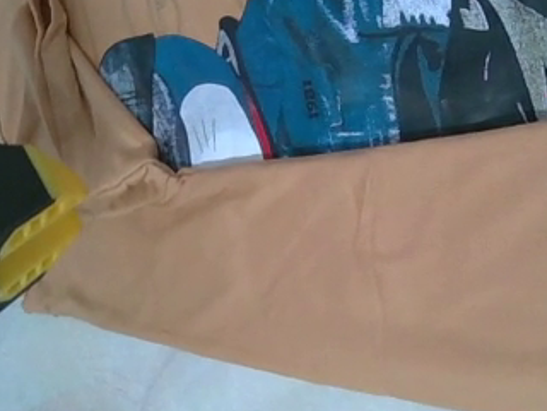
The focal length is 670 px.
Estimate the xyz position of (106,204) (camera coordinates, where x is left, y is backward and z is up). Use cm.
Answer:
(10.0, -42.2, 0.0)

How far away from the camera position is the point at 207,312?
376mm

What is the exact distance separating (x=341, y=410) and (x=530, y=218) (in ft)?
0.48

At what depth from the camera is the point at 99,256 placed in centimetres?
45.0

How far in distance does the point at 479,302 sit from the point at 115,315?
28.2cm

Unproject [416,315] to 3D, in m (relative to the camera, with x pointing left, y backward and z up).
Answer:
(-0.058, -0.266, -0.044)

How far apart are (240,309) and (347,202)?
105mm

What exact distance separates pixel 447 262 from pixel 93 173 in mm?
252

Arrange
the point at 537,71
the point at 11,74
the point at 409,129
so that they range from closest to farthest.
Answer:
the point at 537,71
the point at 409,129
the point at 11,74

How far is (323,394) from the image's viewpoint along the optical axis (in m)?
0.32

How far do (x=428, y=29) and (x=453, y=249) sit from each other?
8.0 centimetres

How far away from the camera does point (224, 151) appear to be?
0.33 m

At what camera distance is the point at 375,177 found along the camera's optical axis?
0.857 feet

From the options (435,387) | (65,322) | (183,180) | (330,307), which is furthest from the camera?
(65,322)

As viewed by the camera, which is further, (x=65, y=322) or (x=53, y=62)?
(x=65, y=322)

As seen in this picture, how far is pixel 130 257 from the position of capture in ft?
1.38

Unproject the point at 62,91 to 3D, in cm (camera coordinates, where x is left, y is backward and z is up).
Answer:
(12.9, -42.8, 7.0)

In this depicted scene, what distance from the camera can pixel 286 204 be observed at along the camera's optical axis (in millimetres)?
303

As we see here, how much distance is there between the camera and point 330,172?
0.28 meters

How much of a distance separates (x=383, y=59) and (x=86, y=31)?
21.2cm

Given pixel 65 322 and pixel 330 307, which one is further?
pixel 65 322

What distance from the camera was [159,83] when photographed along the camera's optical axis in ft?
1.16

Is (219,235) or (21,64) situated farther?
(21,64)
